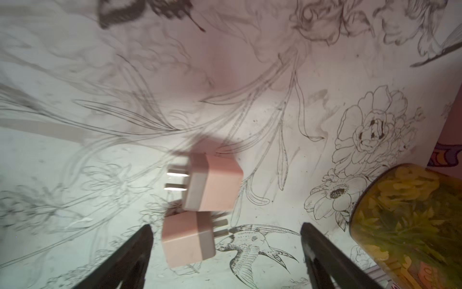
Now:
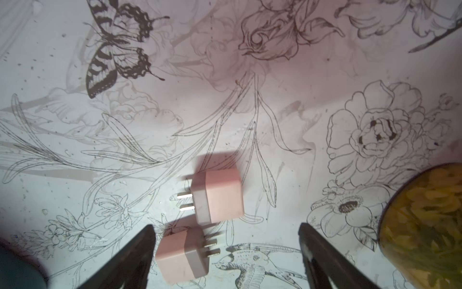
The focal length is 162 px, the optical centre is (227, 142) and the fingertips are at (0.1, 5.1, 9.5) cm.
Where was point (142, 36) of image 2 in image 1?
out of view
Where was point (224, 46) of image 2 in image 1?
[276, 11]
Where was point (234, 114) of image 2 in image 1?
[269, 90]
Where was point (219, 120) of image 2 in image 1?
[252, 94]
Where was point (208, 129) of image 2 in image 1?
[239, 101]
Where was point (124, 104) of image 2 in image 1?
[148, 49]
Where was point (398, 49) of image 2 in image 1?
[404, 61]
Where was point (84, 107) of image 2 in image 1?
[89, 38]
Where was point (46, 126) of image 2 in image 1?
[20, 53]
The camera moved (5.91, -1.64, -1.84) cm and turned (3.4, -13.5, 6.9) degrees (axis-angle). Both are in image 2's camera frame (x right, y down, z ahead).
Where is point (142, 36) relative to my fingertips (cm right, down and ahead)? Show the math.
Same point in image 1: out of view, so can't triangulate
Depth ≈ 13.4 cm
Right of the camera ≈ -7.0 cm
Down from the camera ≈ -8.2 cm
Offset = (right, down, depth) − fingertips = (-7.0, -8.2, 13.4) − (0.1, 5.1, 9.5) = (-7.1, -13.3, 3.9) cm
Between the fingers? no
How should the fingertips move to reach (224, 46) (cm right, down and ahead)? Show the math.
Same point in image 1: (276, 11)
Lens distortion: small
With the camera's turn undone = (276, 11) rotated by (-3.4, 13.5, -6.9) degrees = (301, 8)
Parallax in x = 301 − 224 = 77 px
Pixels from centre = 301 − 227 = 74 px
Depth = (focal length × move right − pixels from centre × move ahead) ÷ parallax = (162 × 5.91 − 74 × (-1.84)) ÷ 77 = (957.42 − (-136.16)) ÷ 77 = 1093.58 ÷ 77 = 14.2 cm
Right of the camera ≈ -0.2 cm
Down from the camera ≈ -7.9 cm
Offset = (right, down, depth) − fingertips = (-0.2, -7.9, 14.2) − (0.1, 5.1, 9.5) = (-0.3, -13.0, 4.7) cm
Between the fingers? no
